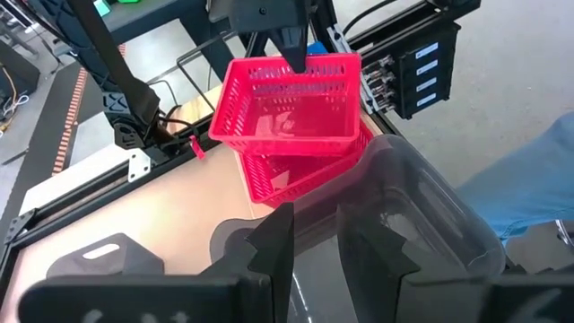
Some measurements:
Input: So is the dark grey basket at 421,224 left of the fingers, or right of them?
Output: Right.
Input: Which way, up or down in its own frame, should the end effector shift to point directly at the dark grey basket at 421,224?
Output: Down.
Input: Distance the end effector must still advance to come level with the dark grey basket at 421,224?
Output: About 16.0 cm.
